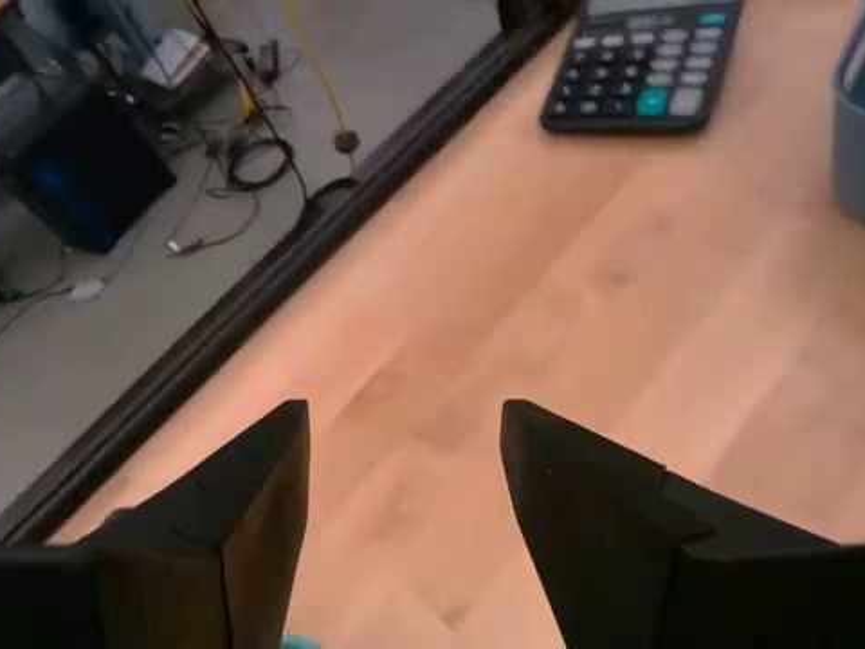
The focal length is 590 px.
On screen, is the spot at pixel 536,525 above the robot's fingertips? no
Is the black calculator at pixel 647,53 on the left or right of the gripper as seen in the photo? right
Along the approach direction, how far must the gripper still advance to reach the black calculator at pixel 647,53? about 37.4 centimetres
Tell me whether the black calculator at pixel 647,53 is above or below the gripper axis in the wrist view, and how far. up 10.2 centimetres
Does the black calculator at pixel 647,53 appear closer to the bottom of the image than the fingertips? no
